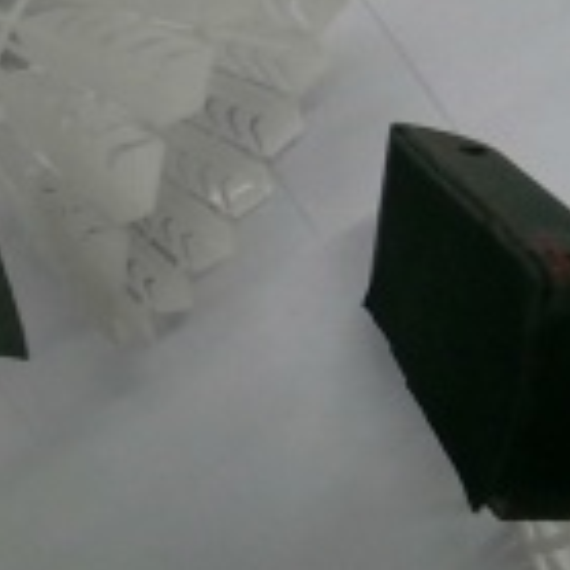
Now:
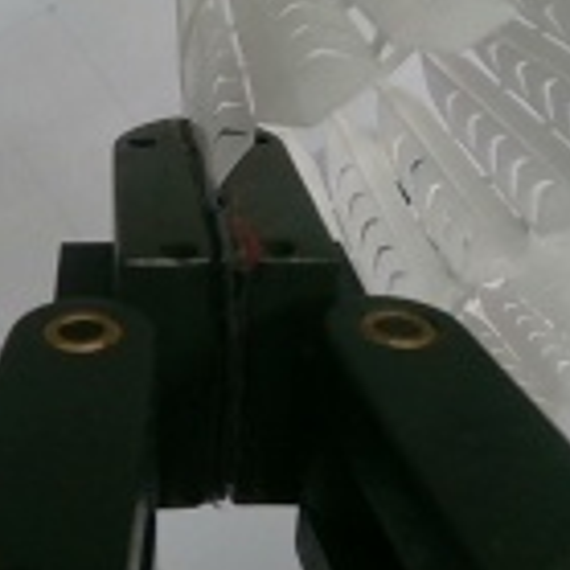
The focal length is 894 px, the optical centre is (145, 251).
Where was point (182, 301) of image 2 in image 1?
on the gripper
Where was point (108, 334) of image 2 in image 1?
on the gripper
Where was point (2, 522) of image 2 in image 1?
on the gripper
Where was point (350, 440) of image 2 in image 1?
on the gripper
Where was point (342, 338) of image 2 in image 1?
on the gripper
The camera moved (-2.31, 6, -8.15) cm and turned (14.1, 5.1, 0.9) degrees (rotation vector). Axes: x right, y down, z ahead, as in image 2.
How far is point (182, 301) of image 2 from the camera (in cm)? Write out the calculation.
Match in image 1: it moves with the camera, so can't triangulate
Estimated depth ≈ 8.8 cm
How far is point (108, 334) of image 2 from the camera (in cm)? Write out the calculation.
Match in image 1: it moves with the camera, so can't triangulate
Estimated depth ≈ 8.0 cm
